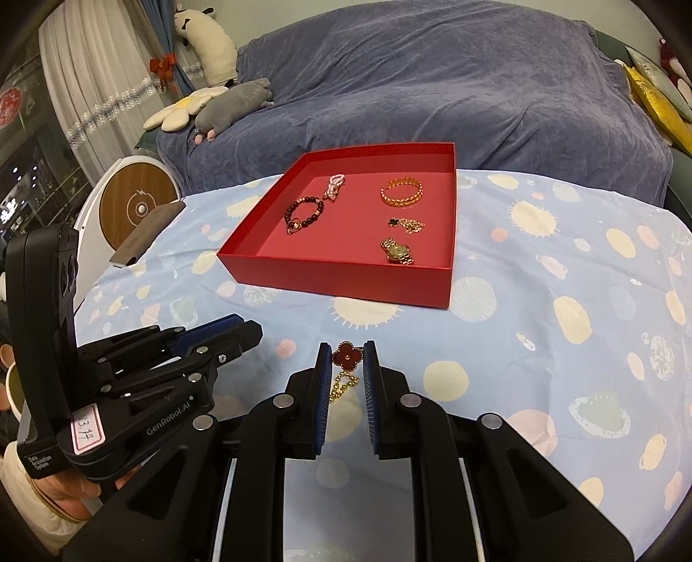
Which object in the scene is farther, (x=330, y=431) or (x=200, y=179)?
(x=200, y=179)

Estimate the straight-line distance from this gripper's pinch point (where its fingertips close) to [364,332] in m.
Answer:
0.094

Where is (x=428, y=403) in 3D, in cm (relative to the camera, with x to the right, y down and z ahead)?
(2.5, 3.7, 7.2)

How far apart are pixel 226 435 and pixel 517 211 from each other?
1.150ft

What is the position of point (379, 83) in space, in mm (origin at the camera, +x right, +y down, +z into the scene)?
(137, -810, 871)

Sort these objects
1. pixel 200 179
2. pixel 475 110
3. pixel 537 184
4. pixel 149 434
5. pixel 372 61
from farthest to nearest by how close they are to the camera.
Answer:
pixel 200 179, pixel 372 61, pixel 475 110, pixel 537 184, pixel 149 434

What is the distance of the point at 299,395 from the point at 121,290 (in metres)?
0.514

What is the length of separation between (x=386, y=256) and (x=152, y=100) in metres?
1.830

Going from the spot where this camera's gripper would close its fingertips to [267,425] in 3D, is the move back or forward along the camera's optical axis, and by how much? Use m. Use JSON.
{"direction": "back", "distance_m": 0.066}

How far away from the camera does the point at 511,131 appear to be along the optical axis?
57.2cm

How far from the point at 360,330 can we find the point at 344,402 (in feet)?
0.208

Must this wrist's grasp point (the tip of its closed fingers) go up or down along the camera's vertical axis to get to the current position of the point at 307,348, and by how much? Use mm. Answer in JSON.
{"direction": "down", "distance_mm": 22}

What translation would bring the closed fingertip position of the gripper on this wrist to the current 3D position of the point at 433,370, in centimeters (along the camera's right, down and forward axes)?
(6.5, 3.1, 5.7)

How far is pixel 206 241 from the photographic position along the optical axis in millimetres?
379

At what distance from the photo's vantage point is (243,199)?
1.442 feet

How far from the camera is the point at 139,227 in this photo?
520mm

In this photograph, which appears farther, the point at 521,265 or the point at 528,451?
the point at 521,265

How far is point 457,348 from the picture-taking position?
7.55 inches

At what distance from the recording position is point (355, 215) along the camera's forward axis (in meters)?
0.334

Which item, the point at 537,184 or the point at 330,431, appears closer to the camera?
the point at 330,431

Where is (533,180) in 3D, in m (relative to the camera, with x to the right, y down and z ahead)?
(0.279, -0.149, 0.306)

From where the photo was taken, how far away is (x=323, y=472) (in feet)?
0.497

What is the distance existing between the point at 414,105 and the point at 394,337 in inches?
29.56

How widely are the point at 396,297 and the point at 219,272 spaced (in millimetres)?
237

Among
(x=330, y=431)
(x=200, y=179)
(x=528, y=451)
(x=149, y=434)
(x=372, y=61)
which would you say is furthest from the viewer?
(x=200, y=179)

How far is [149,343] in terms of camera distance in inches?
5.37

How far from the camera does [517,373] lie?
16.3cm
